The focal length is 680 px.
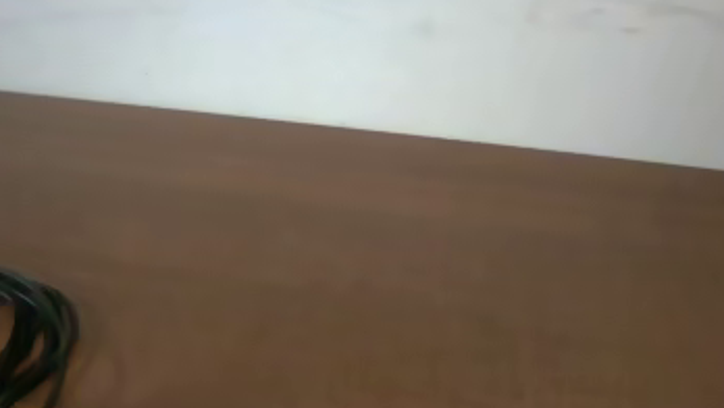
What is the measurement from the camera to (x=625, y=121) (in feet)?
1.957

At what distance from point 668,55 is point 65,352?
505mm

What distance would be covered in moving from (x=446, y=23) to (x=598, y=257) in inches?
9.78

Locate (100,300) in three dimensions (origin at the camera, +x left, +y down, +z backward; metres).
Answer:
(0.153, 0.057, -0.399)

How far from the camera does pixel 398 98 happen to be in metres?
0.628

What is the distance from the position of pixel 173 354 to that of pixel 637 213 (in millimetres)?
358

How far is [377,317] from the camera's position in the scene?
393mm

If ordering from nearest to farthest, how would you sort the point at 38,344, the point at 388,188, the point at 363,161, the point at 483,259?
the point at 38,344 → the point at 483,259 → the point at 388,188 → the point at 363,161

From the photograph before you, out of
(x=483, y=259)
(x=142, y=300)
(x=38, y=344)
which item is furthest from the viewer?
(x=483, y=259)

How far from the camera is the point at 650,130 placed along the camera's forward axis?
59.6 centimetres

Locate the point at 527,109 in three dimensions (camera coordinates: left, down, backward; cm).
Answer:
(-15.0, -8.5, -60.9)

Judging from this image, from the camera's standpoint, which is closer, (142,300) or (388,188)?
(142,300)

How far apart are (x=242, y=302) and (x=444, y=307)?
0.120m

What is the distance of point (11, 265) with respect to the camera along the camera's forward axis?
16.80 inches

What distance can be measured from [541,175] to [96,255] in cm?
35.3

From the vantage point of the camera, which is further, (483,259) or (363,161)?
(363,161)

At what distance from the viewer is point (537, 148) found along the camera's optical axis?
0.622 meters

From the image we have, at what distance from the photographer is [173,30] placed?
639mm

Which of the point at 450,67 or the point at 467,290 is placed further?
the point at 450,67

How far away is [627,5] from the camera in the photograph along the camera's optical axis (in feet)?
1.811

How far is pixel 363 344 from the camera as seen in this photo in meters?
0.372

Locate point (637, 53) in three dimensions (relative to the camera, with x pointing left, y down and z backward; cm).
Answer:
(-23.4, -12.8, -56.7)

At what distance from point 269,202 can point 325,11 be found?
198 mm
